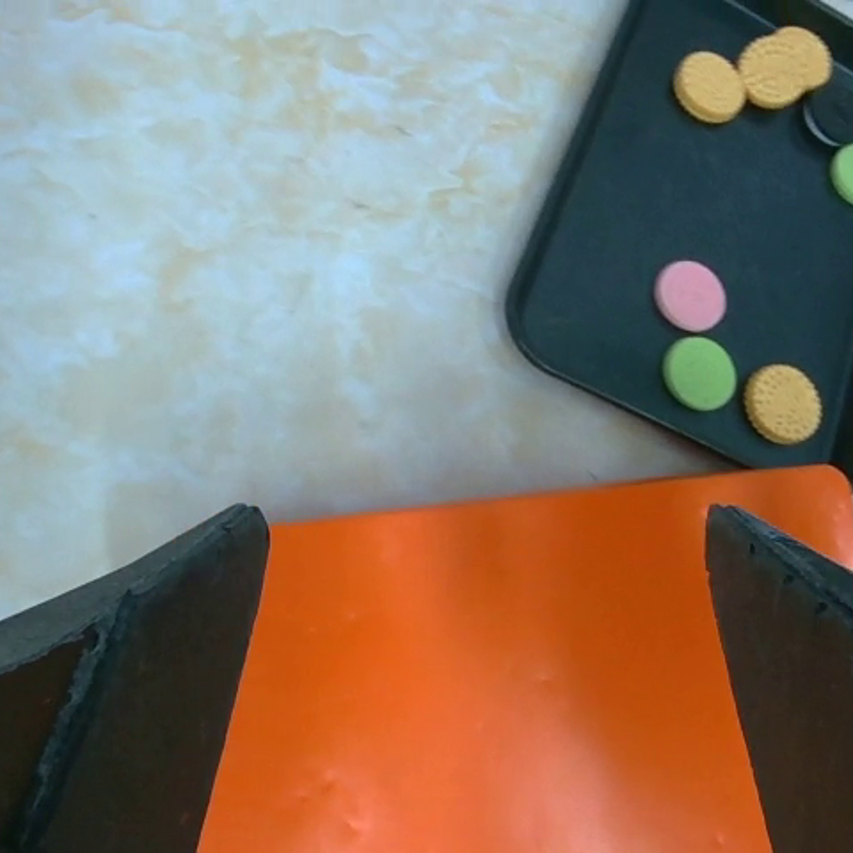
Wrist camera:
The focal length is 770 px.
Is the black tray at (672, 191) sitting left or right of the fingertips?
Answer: right
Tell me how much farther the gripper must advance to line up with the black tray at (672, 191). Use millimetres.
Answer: 346 mm
